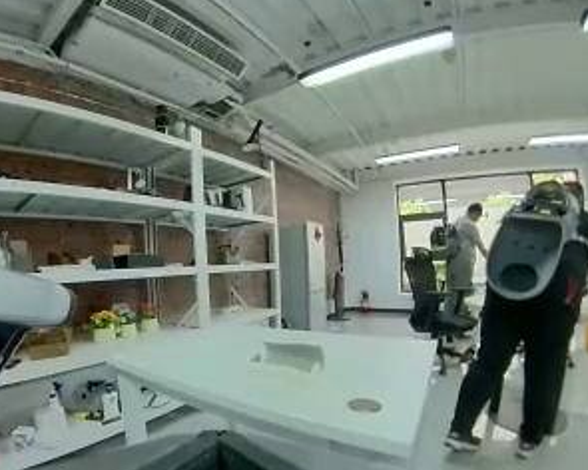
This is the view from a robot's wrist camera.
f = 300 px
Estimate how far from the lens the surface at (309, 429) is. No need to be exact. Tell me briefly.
The surface at (309, 429) sits 0.4 m from the camera.
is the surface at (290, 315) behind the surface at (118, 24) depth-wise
Yes
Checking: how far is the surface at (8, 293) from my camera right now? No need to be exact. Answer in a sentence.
The estimated depth of the surface at (8, 293) from the camera is 0.1 m.
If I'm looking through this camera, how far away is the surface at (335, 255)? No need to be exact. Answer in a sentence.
In camera coordinates, the surface at (335, 255) has a depth of 5.9 m.
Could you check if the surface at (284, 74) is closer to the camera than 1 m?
No
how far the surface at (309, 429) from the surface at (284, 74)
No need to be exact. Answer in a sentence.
A straight line from the surface at (309, 429) to the surface at (284, 74) would be 2.5 m long.
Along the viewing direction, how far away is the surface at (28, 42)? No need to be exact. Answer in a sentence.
In this image, the depth of the surface at (28, 42) is roughly 1.4 m.
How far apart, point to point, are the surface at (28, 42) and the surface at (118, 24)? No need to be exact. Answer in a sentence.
The real-world distance between the surface at (28, 42) and the surface at (118, 24) is approximately 0.7 m.
